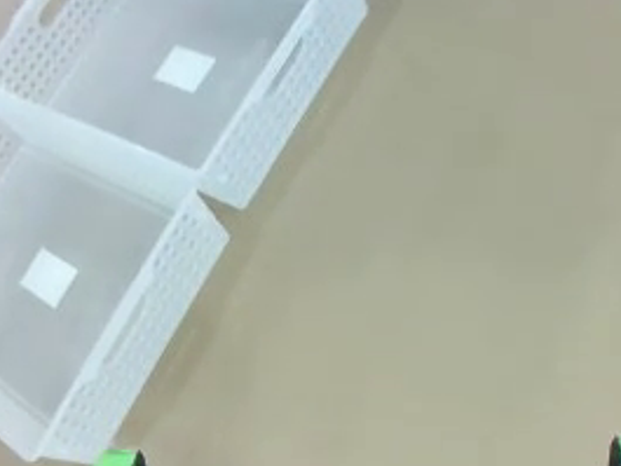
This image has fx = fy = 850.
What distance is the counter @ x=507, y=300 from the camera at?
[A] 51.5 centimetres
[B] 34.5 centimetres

[A] 51.5 centimetres

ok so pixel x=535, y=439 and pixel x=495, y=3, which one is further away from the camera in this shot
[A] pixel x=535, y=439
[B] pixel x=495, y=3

[B] pixel x=495, y=3

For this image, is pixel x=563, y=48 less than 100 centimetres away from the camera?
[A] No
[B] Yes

[B] Yes

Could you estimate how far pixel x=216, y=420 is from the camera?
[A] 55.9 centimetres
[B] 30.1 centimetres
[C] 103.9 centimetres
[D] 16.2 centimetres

[A] 55.9 centimetres

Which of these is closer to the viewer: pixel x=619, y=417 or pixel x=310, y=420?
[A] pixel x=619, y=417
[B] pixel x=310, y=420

[A] pixel x=619, y=417

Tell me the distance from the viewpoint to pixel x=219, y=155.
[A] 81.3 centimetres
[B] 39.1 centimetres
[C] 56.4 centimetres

[C] 56.4 centimetres

